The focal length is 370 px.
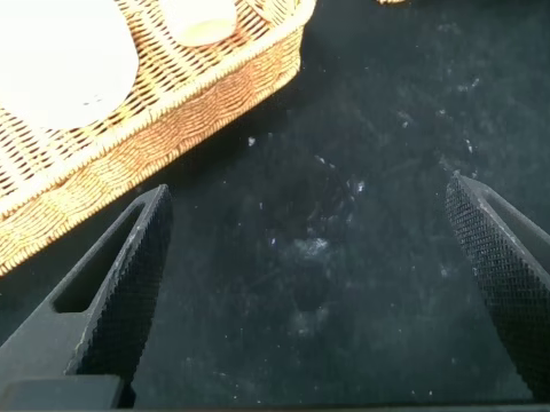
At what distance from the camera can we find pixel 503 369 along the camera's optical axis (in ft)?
0.83

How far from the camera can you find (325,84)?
306mm

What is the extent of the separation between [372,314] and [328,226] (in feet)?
0.23

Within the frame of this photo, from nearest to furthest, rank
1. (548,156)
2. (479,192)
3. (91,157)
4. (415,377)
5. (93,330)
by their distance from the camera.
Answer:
(93,330) → (479,192) → (91,157) → (415,377) → (548,156)

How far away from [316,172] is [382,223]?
0.06m

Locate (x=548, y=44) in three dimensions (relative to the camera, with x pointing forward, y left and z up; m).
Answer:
(0.335, -0.253, 0.150)

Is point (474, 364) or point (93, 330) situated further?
point (474, 364)

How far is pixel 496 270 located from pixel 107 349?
0.308ft

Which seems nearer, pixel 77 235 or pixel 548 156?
pixel 77 235

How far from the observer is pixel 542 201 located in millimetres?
290

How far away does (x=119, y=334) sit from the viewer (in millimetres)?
83

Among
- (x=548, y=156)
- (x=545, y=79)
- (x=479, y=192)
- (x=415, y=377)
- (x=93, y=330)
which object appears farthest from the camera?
(x=545, y=79)

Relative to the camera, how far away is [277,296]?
257mm

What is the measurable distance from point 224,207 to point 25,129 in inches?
6.14

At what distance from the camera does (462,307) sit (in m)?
0.26

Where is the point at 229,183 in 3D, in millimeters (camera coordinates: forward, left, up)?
(277, 34, 17)

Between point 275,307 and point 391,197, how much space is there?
0.395ft

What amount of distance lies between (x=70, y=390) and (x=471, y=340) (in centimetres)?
26.8

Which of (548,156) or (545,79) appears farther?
(545,79)

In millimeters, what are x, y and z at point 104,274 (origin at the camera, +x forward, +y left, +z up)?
(88, 40, -16)

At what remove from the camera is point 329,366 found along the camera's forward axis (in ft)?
0.81

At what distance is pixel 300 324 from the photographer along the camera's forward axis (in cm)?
25.3

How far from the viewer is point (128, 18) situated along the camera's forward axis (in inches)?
11.88
